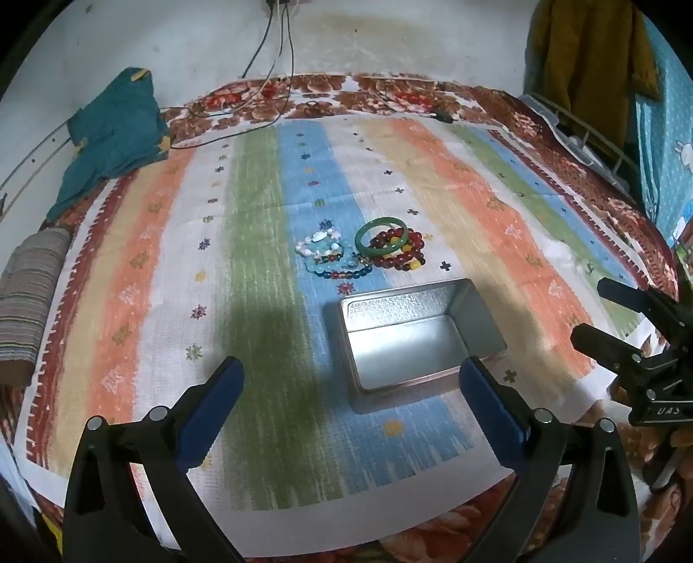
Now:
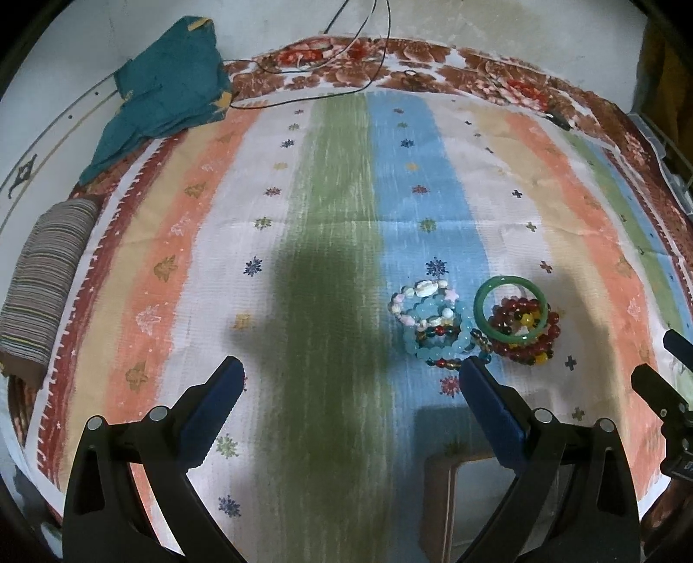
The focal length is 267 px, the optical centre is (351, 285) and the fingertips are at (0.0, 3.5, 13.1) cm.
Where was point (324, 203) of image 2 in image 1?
[248, 202]
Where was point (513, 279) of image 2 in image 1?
[382, 219]
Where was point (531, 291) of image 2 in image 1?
[396, 224]
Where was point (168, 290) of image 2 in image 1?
[143, 272]
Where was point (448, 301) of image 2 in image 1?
[334, 239]
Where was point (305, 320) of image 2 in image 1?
[241, 265]
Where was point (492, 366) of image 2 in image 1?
[376, 274]
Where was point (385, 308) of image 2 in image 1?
[292, 251]
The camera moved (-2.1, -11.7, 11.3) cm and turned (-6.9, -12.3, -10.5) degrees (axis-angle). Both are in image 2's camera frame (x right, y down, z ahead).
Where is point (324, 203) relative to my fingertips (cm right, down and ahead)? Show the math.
In image 1: (248, 202)
Lens distortion: too large to triangulate
Depth ~ 30.7 cm
Right of the camera ~ -3.2 cm
Down from the camera ~ -9.8 cm
From the fingertips = (right, down, depth) - fingertips = (-3.2, -9.8, 30.7) - (0.0, 3.5, 13.1) = (-3.2, -13.3, 17.6) cm
If I closed now, would that point be between the fingertips? no
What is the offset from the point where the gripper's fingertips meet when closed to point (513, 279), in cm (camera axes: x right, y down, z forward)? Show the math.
In image 1: (382, 219)
Lens distortion: significant, but it mostly cancels in the depth
Corrected for the turn = (382, 219) rotated by (6.9, 12.3, 10.5) degrees = (461, 192)
Shift in y = 192 - 279 = -87 px
Pixels from centre = 192 - 285 = -93 px
Depth = (focal length * move down - pixels from centre * move ahead) / shift = (267 * (-11.7) - (-93) * 11.3) / (-87) = (-3123.9 - (-1050.9)) / (-87) = -2073 / (-87) = 23.8 cm
Right of the camera ~ 16.7 cm
Down from the camera ~ -0.7 cm
From the fingertips = (right, down, depth) - fingertips = (16.7, -0.7, 23.8) - (0.0, 3.5, 13.1) = (16.7, -4.2, 10.7) cm
If I closed now, would that point be between the fingertips? no
